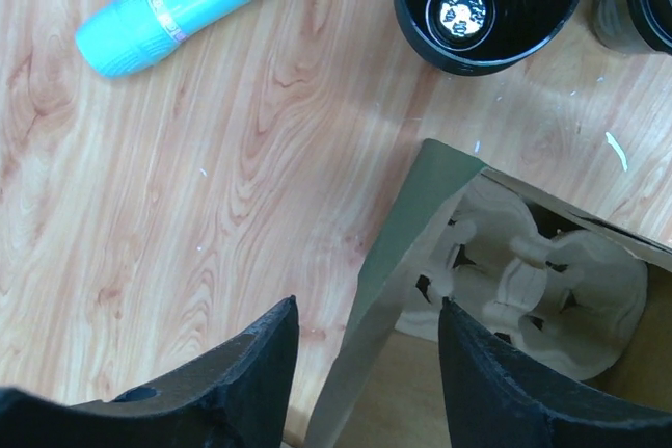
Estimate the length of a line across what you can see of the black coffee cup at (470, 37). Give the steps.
True span ≈ 6.9 cm
Opposite edges: (406, 37), (553, 37)
Span in the image = 553 − 406 = 147 px
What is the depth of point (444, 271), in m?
0.32
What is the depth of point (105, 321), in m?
0.40
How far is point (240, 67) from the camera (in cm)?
34.3
